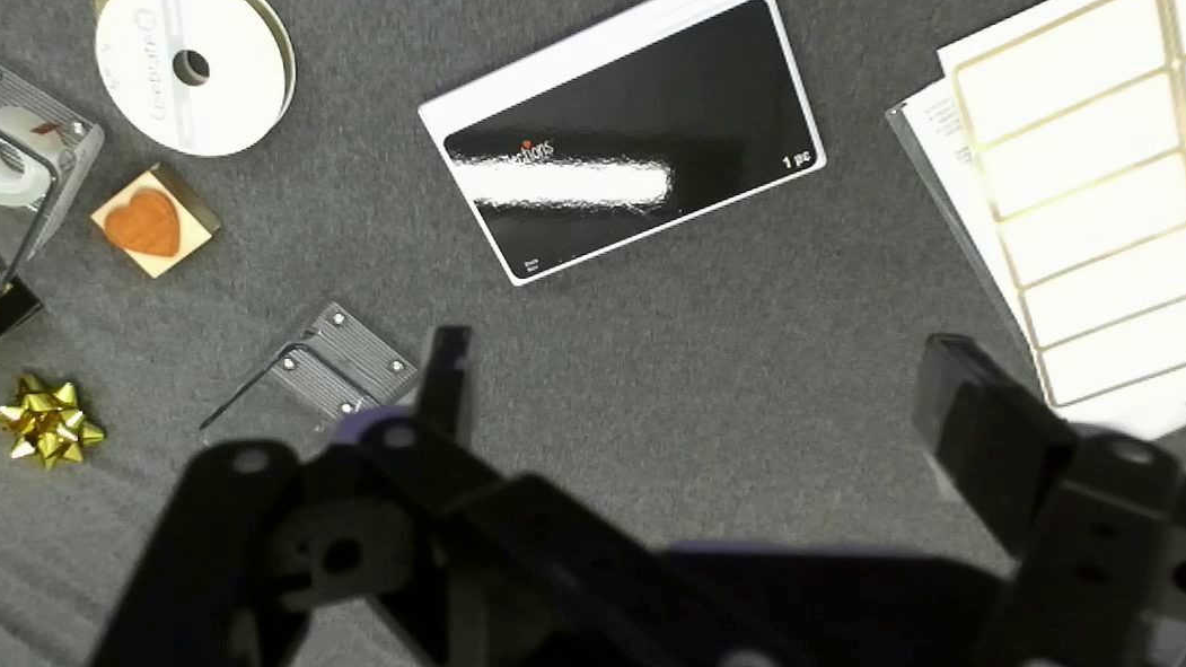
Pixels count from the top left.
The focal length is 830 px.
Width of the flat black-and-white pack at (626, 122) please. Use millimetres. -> 128 millimetres
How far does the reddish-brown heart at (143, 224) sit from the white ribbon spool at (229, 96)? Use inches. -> 3.9 inches
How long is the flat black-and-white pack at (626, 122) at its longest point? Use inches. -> 8.0 inches
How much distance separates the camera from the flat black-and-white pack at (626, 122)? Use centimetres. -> 46.7 centimetres
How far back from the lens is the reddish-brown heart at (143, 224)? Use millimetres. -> 486 millimetres
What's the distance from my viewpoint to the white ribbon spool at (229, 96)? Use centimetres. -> 44.9 centimetres
